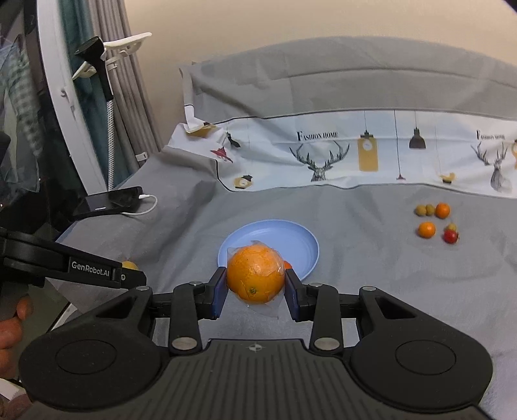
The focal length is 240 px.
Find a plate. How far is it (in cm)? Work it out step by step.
Pixel: (297, 236)
Edge pixels: (225, 238), (319, 254)
Span in the image = sqrt((319 - 225)^2 + (254 - 238)^2) = 95 px
Real span ≈ 19.5 cm
Distance = focal length * real span / span in the image = 240 * 19.5 / 95 = 49.3 cm
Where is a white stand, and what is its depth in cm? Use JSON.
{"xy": [124, 43], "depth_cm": 55.4}
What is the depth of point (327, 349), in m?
0.06
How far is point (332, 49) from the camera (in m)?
0.57
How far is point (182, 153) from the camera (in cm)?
56.0
